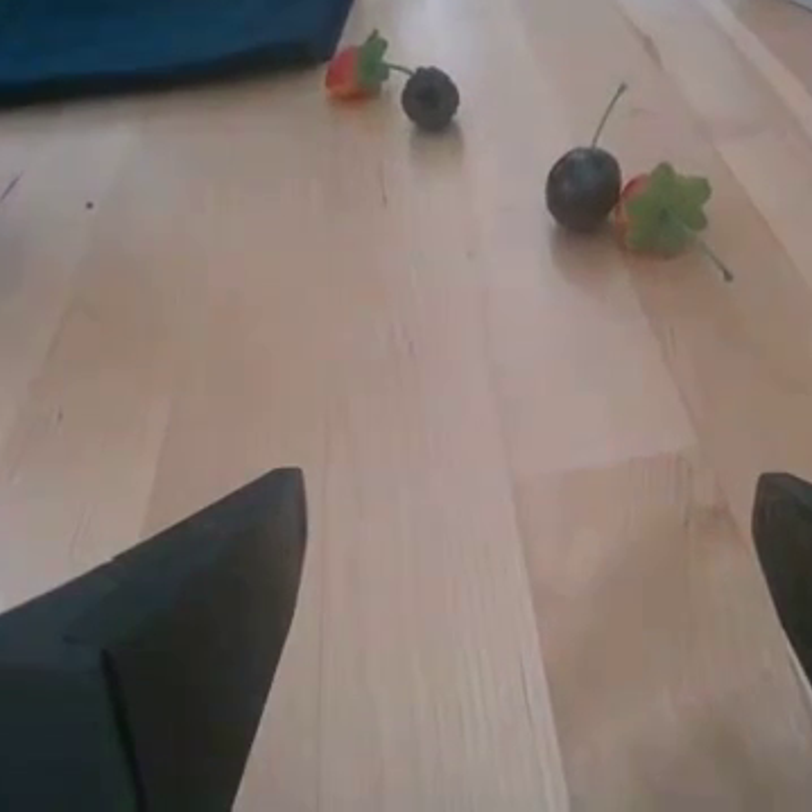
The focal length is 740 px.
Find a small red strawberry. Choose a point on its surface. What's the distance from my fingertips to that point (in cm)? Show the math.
Where the fingertips would meet: pixel (532, 532), depth ≈ 10.9 cm
Small red strawberry: pixel (358, 68), depth ≈ 32.0 cm
Ahead = object depth − fingertip depth = 32.0 − 10.9 = 21.1 cm
Right of the fingertips ≈ -5.5 cm
Down from the fingertips ≈ -16.5 cm
Distance = √(ahead² + right² + down²) = √(21.1² + (-5.5)² + (-16.5)²) = 27.3 cm
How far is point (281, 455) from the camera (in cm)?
19.3
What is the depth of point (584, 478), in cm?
17.6
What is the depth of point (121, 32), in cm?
38.6
